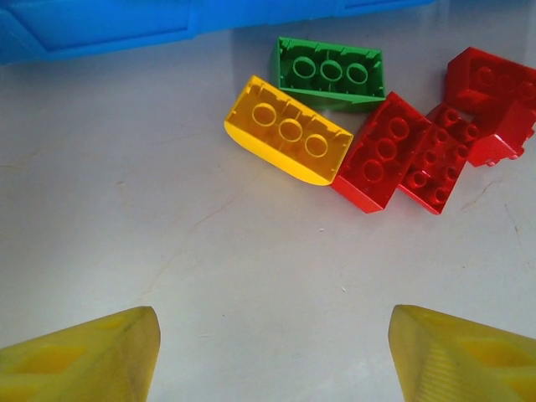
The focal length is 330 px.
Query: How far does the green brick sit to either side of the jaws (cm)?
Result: Right by 3.5cm
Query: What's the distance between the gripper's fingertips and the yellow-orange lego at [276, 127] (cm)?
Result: Roughly 10.7cm
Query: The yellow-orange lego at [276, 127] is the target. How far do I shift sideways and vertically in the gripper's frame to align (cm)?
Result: Right by 0.2cm / up by 3.2cm
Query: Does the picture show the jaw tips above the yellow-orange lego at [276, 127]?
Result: No
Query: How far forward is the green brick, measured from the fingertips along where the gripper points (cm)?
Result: Roughly 13.3cm
